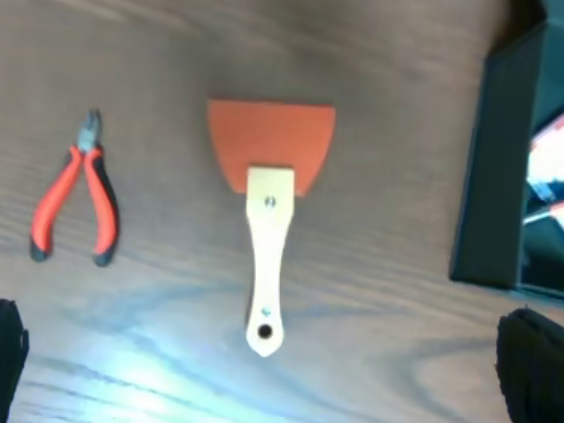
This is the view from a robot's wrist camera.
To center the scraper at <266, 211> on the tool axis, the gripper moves 0.2 cm to the right and 11.2 cm down.
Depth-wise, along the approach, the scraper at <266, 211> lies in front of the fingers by 22.3 cm.
